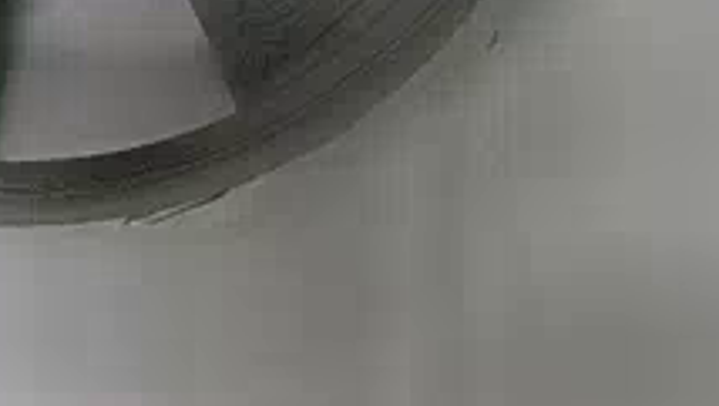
### Can you tell how far the surface at (x=425, y=353) is from the camera? [inches] No need to be exact.
9 inches

### Say which is nearer to the lens: the surface at (x=314, y=72) or the surface at (x=512, y=105).
The surface at (x=314, y=72)

### From the camera, how far is the surface at (x=129, y=119)? [inches] No need to be exact.
8 inches

